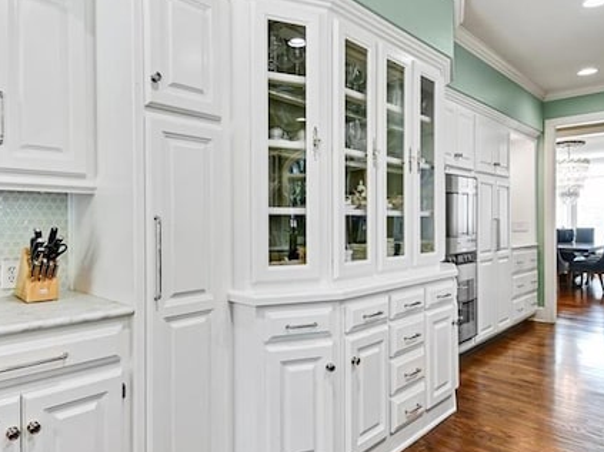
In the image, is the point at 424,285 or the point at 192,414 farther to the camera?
the point at 424,285

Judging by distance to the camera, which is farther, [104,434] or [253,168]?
[253,168]

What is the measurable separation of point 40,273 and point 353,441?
158cm

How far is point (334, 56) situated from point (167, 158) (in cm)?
94

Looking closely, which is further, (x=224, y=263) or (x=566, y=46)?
(x=566, y=46)

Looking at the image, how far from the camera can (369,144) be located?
2369 mm

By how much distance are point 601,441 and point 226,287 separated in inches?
92.5

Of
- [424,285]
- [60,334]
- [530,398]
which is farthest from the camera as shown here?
[530,398]

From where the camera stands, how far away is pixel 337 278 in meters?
2.17

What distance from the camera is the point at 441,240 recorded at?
3.04 metres

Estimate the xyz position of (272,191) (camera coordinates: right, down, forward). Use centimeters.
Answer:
(-14, -16, 206)

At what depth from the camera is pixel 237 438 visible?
6.65 ft

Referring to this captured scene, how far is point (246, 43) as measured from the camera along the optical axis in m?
1.99

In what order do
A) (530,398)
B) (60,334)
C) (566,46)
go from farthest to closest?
(566,46), (530,398), (60,334)

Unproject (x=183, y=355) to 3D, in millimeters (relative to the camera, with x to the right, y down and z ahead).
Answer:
(-491, 536, 1850)

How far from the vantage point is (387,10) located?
247cm

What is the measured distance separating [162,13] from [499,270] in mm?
4098

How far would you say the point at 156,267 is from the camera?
1746 mm

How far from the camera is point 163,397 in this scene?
5.84 ft

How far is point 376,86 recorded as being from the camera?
241cm

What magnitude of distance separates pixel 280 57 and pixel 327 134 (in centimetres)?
42

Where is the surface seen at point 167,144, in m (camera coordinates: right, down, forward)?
(-0.54, -0.33, 1.79)

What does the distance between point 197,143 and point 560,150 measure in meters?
9.38
